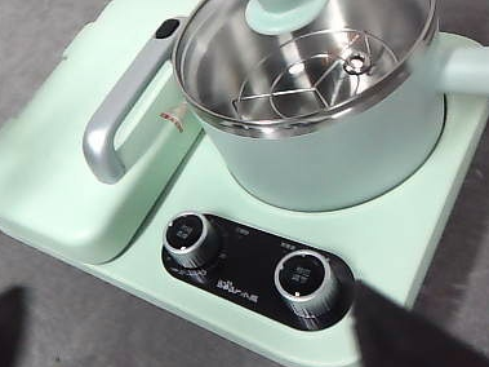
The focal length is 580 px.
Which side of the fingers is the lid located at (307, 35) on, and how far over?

right by 69 mm

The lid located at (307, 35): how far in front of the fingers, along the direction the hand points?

233 mm

